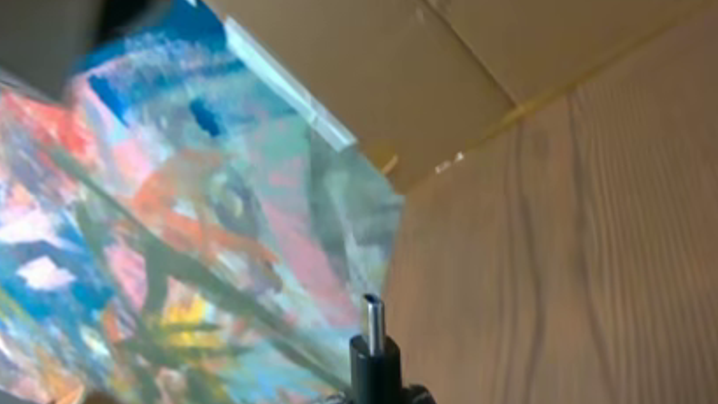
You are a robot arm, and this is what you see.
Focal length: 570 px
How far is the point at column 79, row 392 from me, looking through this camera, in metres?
Somewhere near 1.510 metres.
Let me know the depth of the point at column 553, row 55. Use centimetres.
Its depth is about 66.9 centimetres.
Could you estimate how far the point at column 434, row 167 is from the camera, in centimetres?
The point at column 434, row 167 sits about 80.5 centimetres away.
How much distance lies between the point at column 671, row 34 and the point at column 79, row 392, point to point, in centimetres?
My estimate is 157.2 centimetres.
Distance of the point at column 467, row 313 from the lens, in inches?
Somewhere near 20.5 inches.
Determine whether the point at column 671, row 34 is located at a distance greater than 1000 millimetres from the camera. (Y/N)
N
